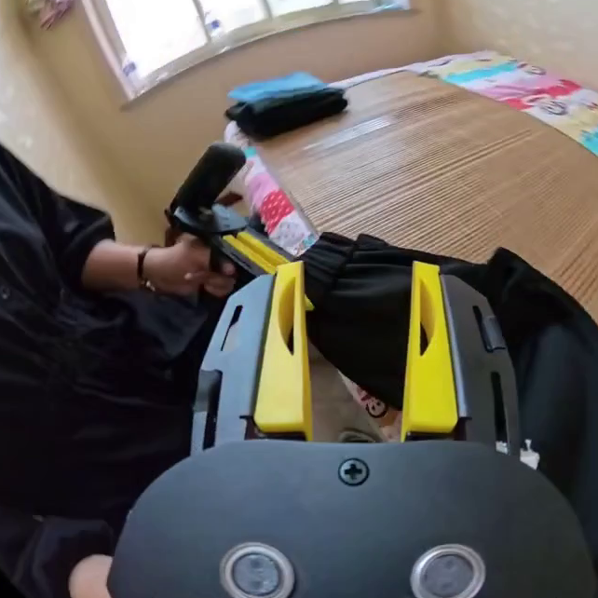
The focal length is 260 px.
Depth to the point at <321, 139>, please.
Roughly 71 cm.
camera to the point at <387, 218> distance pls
Roughly 48 cm.
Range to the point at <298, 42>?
Roughly 107 cm.
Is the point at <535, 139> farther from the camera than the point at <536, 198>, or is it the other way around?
The point at <535, 139>.
